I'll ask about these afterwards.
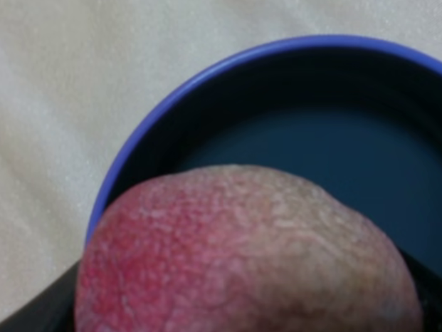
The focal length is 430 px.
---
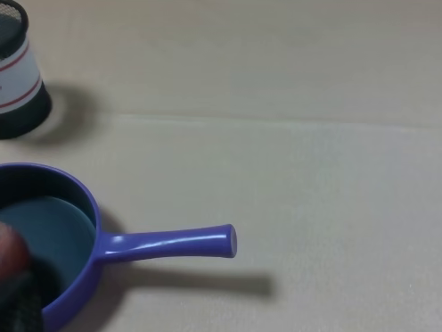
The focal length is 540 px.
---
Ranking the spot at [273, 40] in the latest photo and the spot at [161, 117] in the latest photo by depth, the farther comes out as the spot at [273, 40] in the latest photo.
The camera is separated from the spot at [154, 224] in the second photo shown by 45 cm.
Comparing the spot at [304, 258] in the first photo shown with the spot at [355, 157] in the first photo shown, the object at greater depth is the spot at [355, 157] in the first photo shown.
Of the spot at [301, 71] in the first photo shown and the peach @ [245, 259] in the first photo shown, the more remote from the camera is the spot at [301, 71] in the first photo shown.
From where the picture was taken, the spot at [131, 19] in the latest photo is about 63 cm away.
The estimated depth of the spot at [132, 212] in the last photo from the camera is 45 cm.
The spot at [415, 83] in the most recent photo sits 57 cm from the camera.
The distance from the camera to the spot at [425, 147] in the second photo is 51 cm.
